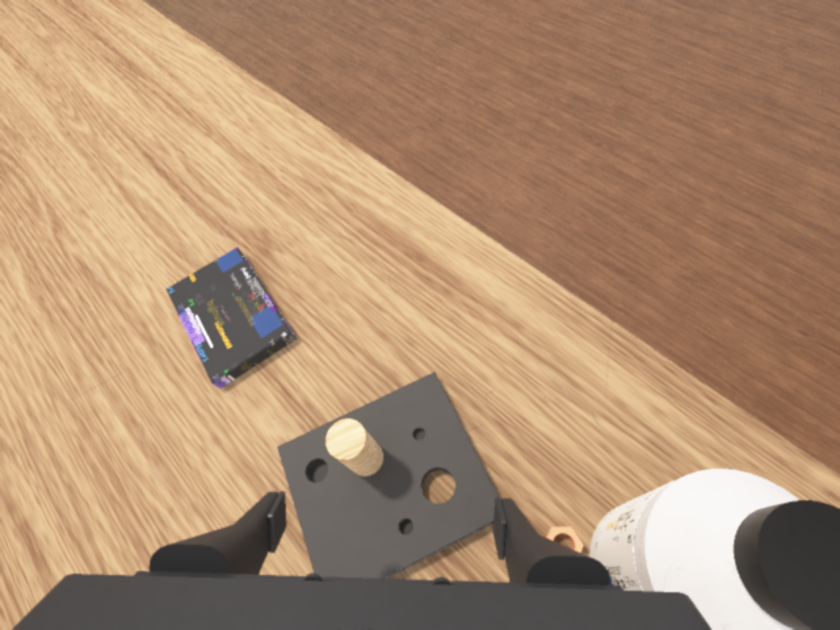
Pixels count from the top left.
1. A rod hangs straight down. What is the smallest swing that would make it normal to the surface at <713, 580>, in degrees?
57
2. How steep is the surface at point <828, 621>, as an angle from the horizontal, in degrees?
0
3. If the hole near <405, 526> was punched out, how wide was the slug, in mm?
8
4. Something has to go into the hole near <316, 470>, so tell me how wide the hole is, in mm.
13
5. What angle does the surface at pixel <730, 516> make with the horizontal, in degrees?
57
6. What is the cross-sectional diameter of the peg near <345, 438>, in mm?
19
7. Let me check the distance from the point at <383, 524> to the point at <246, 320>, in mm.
156
